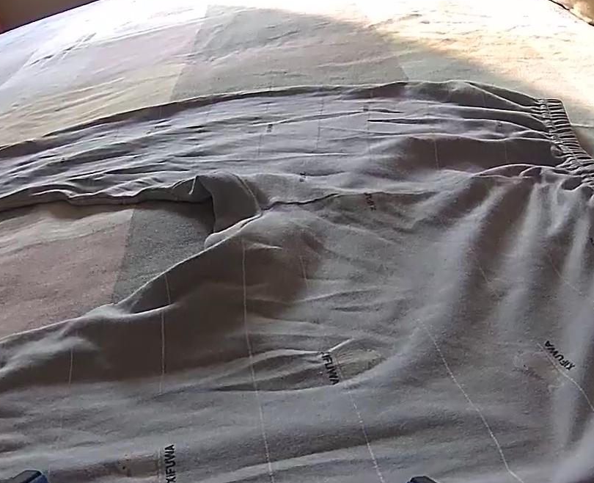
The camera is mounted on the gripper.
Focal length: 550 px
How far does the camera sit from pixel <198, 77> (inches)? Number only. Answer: 23.4
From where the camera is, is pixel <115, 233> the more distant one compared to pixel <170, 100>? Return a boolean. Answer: False
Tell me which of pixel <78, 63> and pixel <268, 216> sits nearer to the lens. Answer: pixel <268, 216>
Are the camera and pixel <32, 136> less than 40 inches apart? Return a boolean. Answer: True
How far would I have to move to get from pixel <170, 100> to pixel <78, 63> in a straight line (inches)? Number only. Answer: 13.3
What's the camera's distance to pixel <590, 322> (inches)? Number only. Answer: 9.6
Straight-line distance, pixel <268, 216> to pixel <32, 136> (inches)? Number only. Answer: 15.5
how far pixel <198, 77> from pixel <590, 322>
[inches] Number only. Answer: 19.1
